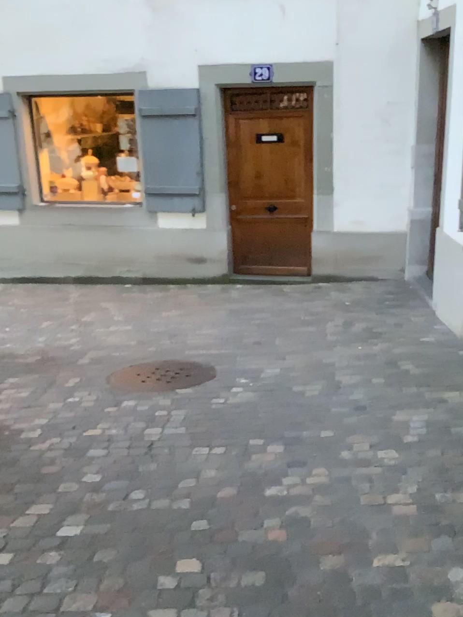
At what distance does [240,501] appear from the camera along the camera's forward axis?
3.17 metres

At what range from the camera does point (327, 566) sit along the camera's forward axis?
2598mm

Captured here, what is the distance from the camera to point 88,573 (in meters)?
2.67

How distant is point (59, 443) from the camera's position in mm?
4019

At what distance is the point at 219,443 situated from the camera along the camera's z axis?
3.86m

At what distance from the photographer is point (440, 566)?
8.28ft

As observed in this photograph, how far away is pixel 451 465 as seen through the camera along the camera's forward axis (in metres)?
3.36

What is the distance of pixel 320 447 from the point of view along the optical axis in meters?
3.72

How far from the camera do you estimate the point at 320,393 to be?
458cm
